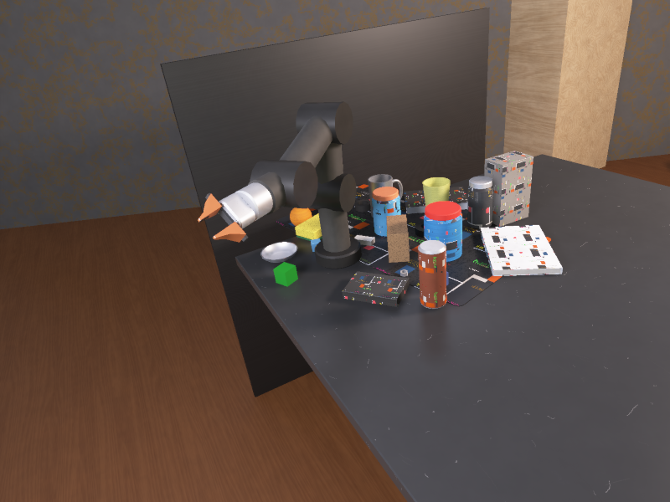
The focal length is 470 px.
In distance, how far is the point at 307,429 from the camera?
1.679 metres

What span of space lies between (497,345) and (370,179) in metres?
0.654

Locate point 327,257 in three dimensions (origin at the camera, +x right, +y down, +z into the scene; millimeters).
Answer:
(-19, 15, 1112)

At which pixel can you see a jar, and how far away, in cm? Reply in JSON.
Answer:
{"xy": [480, 202], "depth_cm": 116.7}

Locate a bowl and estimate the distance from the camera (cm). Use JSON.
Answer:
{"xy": [279, 252], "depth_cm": 123.1}

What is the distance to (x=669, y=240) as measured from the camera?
1.058m

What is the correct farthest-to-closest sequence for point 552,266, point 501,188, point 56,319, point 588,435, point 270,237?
point 56,319, point 270,237, point 501,188, point 552,266, point 588,435

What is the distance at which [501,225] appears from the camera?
1.208 metres

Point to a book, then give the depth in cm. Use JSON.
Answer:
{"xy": [519, 251], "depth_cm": 106.2}

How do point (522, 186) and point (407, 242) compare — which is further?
point (522, 186)

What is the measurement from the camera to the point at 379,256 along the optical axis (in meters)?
1.151

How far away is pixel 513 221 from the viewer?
4.008 ft

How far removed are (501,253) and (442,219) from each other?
0.163 metres

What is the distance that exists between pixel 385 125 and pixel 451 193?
421mm

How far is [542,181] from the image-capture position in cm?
143.4

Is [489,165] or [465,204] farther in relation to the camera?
[465,204]

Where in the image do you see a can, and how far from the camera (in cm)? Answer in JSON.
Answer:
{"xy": [432, 274], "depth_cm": 89.5}

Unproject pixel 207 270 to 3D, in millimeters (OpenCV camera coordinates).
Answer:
(-772, 119, 2812)

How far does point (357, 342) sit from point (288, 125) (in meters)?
0.855

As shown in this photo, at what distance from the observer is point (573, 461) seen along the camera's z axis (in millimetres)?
617

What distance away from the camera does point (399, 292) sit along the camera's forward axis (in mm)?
973
